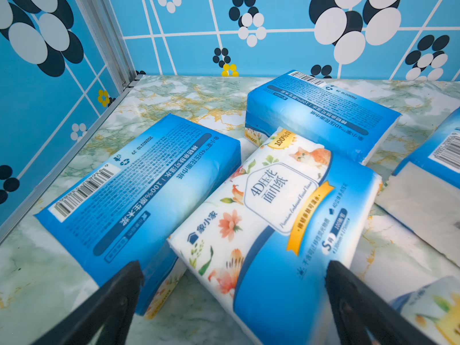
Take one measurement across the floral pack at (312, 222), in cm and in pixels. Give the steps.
Actual size ≈ 13.2 cm
Opposite edges: (225, 308), (368, 168)
Size in the image = √((368 - 225)² + (308 - 168)²) = 200 px
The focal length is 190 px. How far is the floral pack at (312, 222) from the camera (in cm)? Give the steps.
Depth = focal length × actual size / size in the image = 190 × 13.2 / 200 = 12.5 cm
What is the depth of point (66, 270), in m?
0.17
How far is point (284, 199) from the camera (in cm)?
12.6
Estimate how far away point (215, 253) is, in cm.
10.8
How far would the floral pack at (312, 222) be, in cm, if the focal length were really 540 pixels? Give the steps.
Depth = focal length × actual size / size in the image = 540 × 13.2 / 200 = 35.6 cm
